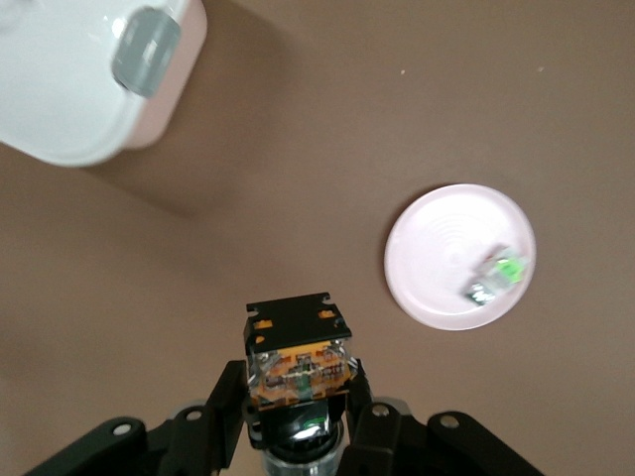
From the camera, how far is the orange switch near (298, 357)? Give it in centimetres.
12.5cm
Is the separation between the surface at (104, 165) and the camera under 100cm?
yes
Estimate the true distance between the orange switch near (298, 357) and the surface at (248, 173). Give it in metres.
0.377m
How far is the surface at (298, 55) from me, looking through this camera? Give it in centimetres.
45.4cm
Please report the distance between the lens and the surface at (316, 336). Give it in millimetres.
127mm
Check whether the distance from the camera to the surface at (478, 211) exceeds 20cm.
yes
